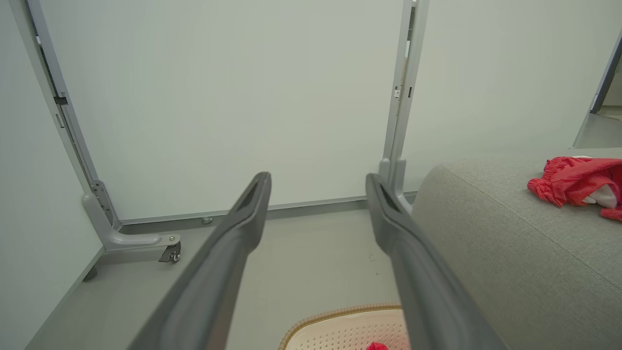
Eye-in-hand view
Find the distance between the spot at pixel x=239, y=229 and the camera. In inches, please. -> Roughly 3.0 in.
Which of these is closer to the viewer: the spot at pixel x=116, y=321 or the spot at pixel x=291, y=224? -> That's the spot at pixel x=116, y=321.
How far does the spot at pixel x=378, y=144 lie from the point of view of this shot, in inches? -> Approximately 34.4 in.
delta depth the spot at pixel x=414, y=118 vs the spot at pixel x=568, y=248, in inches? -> Around 19.8 in deeper.
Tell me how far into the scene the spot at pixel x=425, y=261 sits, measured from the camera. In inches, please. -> 2.8 in, roughly.
